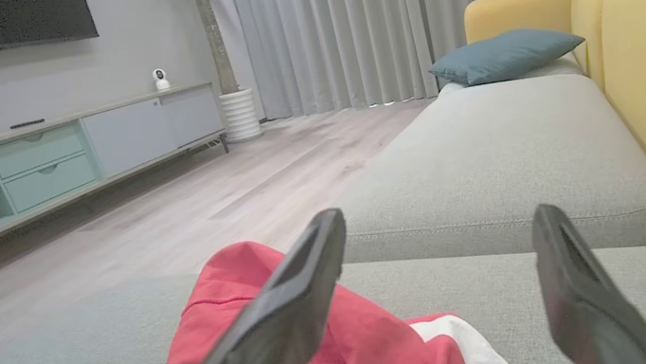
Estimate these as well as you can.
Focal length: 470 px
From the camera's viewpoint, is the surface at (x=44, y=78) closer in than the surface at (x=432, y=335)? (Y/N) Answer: N
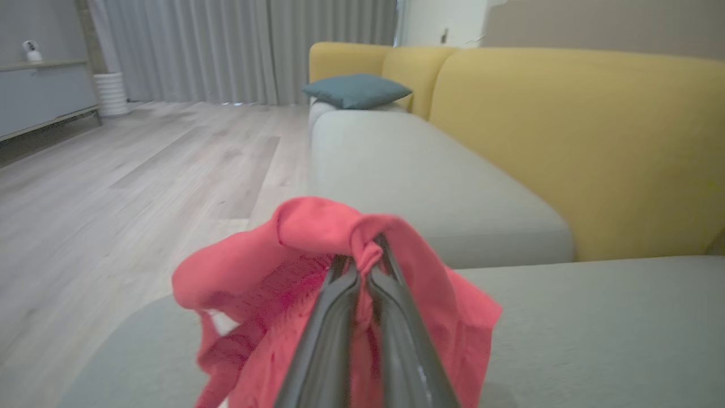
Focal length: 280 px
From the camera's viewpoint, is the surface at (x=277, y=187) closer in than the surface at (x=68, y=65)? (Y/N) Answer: Y
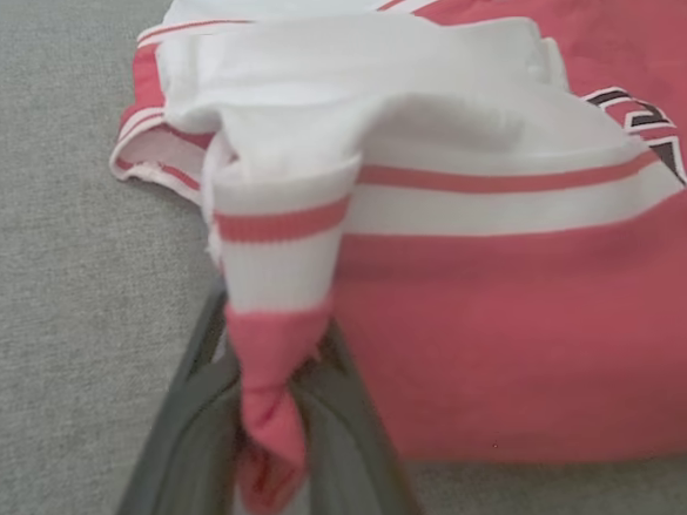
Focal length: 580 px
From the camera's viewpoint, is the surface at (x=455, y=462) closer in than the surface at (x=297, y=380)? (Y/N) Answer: N
